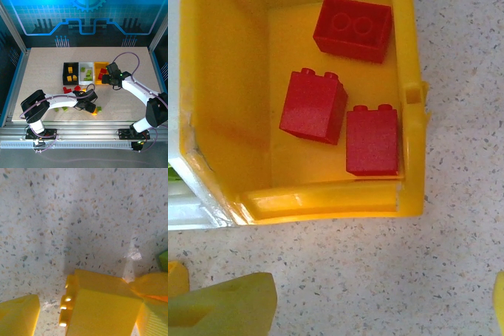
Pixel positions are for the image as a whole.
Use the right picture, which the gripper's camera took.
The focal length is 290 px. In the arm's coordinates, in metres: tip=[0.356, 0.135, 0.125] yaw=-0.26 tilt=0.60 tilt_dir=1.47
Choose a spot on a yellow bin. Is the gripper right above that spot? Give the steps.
Yellow bin: pixel (216, 111)
Spot straight below the gripper: (400, 249)
Gap right in the image: about -0.096 m
Gap up in the image: about 0.081 m
Image right, in the arm's axes = (cos(yaw), sin(yaw)) = (cos(-0.26), sin(-0.26)) = (0.966, -0.257)
Image up, in the arm's axes = (-sin(yaw), cos(yaw)) = (0.257, 0.966)
Move = gap right * image right + gap up * image up = -0.096 * (0.966, -0.257) + 0.081 * (0.257, 0.966) = (-0.072, 0.103) m
Target = tip + move = (0.356, 0.135) + (-0.072, 0.103) = (0.284, 0.238) m
Length of the move = sqrt((-0.072)^2 + 0.103^2) = 0.126 m
Lined up (within 0.02 m)? 0.126 >= 0.02, so no
